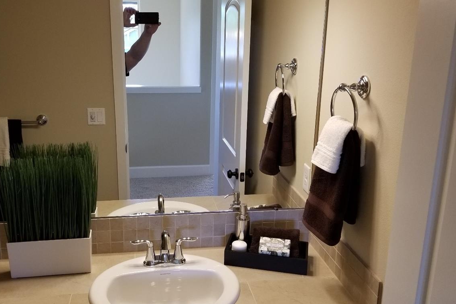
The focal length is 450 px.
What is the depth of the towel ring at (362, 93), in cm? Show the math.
Edges: (369, 81), (352, 125)
True size ≈ 14.9 cm
Apparent size = sqrt((369 - 352)^2 + (125 - 81)^2) = 47 px
Depth = focal length * true size / apparent size = 450 * 14.9 / 47 = 142.7 cm
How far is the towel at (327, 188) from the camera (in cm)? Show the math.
Edges: (352, 129), (325, 243)
True size ≈ 39.0 cm
Apparent size = sqrt((352 - 325)^2 + (243 - 129)^2) = 117 px
Depth = focal length * true size / apparent size = 450 * 39.0 / 117 = 150.0 cm
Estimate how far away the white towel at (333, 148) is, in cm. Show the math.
Edges: (340, 116), (322, 169)
True size ≈ 17.9 cm
Apparent size = sqrt((340 - 322)^2 + (169 - 116)^2) = 56 px
Depth = focal length * true size / apparent size = 450 * 17.9 / 56 = 143.8 cm
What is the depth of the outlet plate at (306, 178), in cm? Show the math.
Edges: (307, 164), (305, 192)
True size ≈ 12.1 cm
Apparent size = sqrt((307 - 305)^2 + (192 - 164)^2) = 28 px
Depth = focal length * true size / apparent size = 450 * 12.1 / 28 = 194.5 cm
